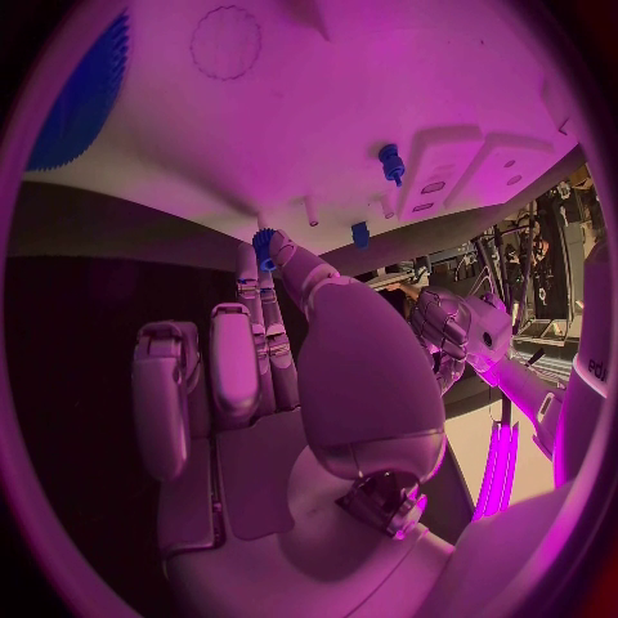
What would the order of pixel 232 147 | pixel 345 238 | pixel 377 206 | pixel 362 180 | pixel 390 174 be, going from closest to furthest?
pixel 232 147 < pixel 390 174 < pixel 362 180 < pixel 377 206 < pixel 345 238

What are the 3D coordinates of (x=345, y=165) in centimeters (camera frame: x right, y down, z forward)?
(2.7, -7.6, 9.8)

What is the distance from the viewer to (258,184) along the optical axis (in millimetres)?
98

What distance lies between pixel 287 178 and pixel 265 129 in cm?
3.7

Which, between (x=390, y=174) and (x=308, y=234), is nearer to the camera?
(x=390, y=174)

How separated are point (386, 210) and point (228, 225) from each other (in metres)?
0.142

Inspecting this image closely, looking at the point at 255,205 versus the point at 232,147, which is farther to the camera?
the point at 255,205

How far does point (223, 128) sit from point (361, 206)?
0.137 metres

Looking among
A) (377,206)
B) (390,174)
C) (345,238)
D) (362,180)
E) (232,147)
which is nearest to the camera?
(232,147)

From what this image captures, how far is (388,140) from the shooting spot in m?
0.079

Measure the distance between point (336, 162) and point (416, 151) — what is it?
56 mm

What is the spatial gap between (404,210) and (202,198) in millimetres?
186

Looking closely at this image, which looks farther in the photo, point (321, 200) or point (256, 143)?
point (321, 200)

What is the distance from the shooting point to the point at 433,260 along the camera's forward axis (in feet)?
3.535

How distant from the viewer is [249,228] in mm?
145

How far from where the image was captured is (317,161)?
91 millimetres

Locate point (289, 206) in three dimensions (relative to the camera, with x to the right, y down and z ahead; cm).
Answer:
(-1.2, -6.6, 13.1)

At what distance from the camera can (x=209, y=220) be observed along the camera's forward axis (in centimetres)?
11.5

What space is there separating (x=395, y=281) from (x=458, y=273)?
0.561 metres

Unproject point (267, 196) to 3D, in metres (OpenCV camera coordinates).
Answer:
(-0.026, -0.064, 0.111)

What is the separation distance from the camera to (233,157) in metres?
0.073

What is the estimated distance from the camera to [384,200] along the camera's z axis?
0.466 feet

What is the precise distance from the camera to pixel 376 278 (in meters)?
1.508
